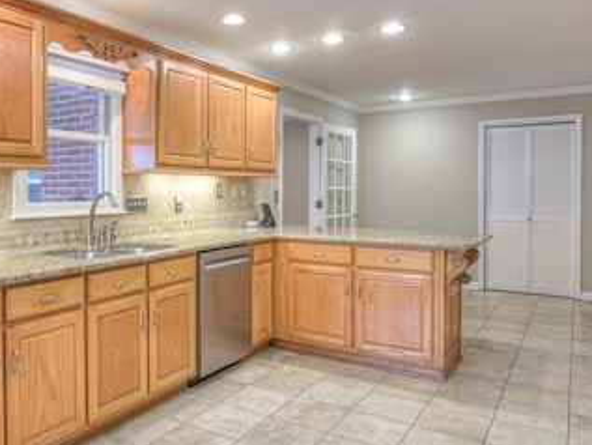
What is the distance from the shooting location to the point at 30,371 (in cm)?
210

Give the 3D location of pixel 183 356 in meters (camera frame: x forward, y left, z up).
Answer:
(3.10, 0.68, -0.79)

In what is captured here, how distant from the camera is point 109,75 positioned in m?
3.22

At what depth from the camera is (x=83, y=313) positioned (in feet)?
7.73

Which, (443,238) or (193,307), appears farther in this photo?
(443,238)

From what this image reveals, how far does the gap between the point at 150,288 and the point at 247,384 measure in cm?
101

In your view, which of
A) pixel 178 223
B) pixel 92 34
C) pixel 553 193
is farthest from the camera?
pixel 553 193

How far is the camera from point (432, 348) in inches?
142

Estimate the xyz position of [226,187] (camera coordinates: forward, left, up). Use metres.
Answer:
(4.66, 0.64, 0.31)

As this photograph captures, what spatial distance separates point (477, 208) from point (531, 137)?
1.00 m

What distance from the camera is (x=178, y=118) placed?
3504mm

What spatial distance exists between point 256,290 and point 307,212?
250 cm

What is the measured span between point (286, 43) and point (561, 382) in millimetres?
3003

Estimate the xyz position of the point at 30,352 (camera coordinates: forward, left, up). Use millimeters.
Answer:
(2094, 1119, -548)

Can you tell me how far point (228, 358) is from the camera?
3.51 m

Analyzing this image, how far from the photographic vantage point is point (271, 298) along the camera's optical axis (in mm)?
4065

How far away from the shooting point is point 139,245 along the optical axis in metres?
3.33

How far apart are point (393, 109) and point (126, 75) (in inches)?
179

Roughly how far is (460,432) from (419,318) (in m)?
0.86

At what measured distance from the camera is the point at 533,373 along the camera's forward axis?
12.8 ft

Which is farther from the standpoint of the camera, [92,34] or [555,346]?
[555,346]

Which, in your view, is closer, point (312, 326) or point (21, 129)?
point (21, 129)

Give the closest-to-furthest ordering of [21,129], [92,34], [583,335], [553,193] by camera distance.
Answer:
[21,129] < [92,34] < [583,335] < [553,193]
